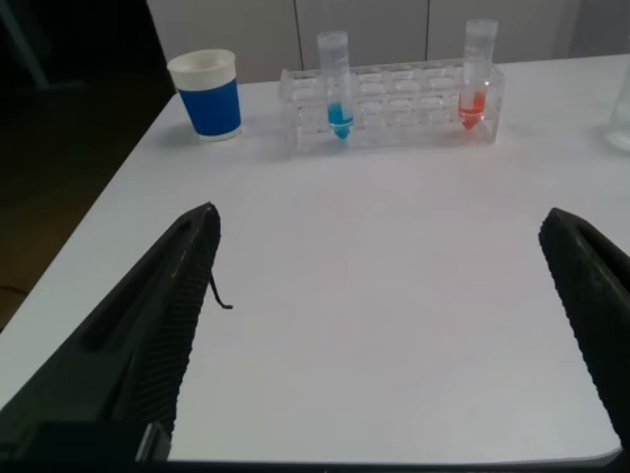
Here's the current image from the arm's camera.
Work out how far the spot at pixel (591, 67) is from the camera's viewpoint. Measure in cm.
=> ~59.7 cm
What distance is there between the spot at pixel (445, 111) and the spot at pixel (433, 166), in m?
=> ~0.069 m
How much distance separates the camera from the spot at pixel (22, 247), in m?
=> ~1.716 m
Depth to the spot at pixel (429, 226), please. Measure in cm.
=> ~37.1 cm
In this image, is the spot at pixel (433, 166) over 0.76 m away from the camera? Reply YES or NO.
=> NO
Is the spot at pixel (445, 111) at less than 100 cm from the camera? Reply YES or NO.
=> YES
